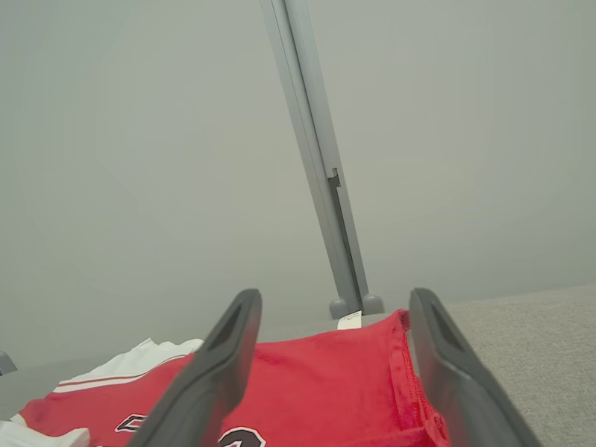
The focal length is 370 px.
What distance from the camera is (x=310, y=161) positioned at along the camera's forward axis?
27.28 inches

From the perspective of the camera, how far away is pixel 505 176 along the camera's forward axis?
2.001 feet

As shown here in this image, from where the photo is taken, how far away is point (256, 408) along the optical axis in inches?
11.38

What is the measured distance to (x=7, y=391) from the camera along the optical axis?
0.507 meters

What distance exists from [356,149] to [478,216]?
0.247 m

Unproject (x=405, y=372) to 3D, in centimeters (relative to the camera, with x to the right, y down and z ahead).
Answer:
(7.9, 11.0, 25.7)

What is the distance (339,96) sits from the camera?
0.649 metres

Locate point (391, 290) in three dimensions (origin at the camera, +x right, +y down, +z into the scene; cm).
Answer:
(18.6, 13.3, 71.1)

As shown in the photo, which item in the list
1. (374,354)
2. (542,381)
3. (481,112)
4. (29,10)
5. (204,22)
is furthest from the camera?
(29,10)

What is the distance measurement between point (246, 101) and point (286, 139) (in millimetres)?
95

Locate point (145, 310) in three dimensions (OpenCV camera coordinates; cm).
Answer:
(-35.7, 20.3, 86.7)

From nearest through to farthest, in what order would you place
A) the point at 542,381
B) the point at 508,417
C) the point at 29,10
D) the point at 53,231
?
the point at 508,417 → the point at 542,381 → the point at 29,10 → the point at 53,231

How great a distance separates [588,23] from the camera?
0.532 metres

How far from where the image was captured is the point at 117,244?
32.92 inches

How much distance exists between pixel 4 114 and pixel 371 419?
94.3 cm

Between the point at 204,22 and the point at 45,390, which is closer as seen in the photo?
the point at 45,390

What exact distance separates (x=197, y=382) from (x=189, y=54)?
724 millimetres

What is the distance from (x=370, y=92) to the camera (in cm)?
63.4

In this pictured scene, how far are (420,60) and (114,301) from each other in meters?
0.817

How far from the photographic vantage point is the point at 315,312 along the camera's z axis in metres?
0.764

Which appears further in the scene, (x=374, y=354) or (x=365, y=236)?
(x=365, y=236)

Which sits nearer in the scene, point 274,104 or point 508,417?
point 508,417

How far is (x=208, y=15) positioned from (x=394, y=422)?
689 mm
